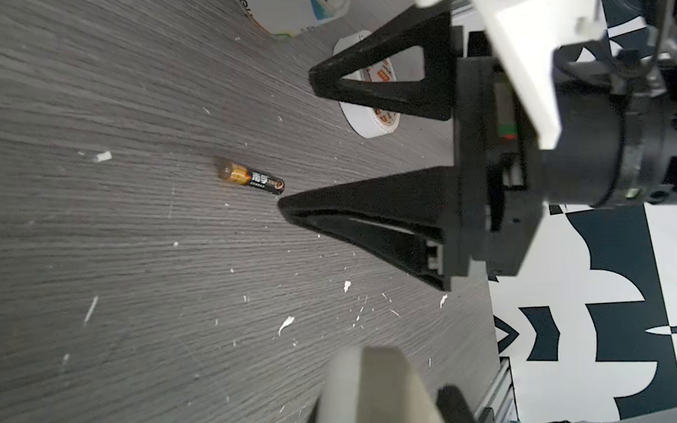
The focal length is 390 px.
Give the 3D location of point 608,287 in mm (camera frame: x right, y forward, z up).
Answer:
(507, 689, -134)

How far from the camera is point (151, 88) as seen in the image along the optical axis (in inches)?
7.84

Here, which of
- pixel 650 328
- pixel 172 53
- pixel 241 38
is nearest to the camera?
pixel 172 53

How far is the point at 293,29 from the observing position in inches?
10.77

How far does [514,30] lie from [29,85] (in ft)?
0.563

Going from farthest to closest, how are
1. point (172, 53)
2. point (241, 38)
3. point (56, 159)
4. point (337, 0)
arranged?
1. point (337, 0)
2. point (241, 38)
3. point (172, 53)
4. point (56, 159)

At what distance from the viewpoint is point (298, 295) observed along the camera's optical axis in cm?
27.0

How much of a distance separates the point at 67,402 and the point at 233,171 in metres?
0.114

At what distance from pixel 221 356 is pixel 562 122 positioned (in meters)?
0.190

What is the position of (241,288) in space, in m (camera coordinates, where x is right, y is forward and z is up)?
(-0.052, 0.231, -0.039)

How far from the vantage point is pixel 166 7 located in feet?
0.693

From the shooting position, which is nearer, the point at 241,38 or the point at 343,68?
the point at 343,68

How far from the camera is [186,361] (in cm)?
19.8

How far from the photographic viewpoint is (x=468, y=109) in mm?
138

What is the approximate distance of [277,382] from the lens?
24.4 cm

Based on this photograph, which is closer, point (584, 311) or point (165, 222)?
point (165, 222)

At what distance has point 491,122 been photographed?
0.436 feet

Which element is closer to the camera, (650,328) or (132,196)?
(132,196)

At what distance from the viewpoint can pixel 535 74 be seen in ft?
0.371

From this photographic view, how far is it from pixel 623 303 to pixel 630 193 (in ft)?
2.271

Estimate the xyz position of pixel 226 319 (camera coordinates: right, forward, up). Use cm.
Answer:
(-5.7, 22.0, -5.2)

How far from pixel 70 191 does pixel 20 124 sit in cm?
2.7

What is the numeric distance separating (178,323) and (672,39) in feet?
0.777
